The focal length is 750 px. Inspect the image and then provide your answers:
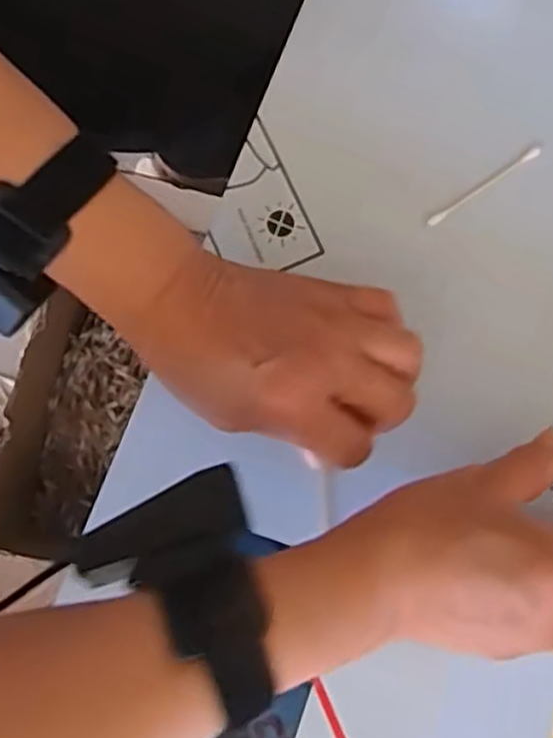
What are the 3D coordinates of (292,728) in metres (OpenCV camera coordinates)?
(0.008, 0.162, 0.361)

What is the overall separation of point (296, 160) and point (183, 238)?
0.301ft

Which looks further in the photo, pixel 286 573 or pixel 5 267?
pixel 5 267

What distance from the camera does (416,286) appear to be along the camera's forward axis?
382 mm

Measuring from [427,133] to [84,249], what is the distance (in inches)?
7.82

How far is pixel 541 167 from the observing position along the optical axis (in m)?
0.385

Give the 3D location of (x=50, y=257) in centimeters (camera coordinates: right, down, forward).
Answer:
(-9.2, -4.6, 30.8)

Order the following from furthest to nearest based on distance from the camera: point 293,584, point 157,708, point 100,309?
point 100,309, point 293,584, point 157,708

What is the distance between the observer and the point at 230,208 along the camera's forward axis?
1.259 feet

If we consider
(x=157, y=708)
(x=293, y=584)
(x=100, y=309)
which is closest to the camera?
(x=157, y=708)

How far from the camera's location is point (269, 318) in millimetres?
317

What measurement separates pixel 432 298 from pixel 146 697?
0.225 metres

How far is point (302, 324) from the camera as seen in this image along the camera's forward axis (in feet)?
1.040

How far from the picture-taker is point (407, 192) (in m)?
0.387

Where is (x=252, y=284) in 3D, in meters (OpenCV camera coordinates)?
(-0.011, -0.038, 0.334)

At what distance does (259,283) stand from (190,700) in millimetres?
166

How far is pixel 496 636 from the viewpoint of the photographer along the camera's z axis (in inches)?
11.76

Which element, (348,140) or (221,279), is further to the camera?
(348,140)

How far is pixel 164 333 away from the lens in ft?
1.040

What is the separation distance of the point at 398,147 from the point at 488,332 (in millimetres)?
110

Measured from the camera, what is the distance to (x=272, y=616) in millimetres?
270
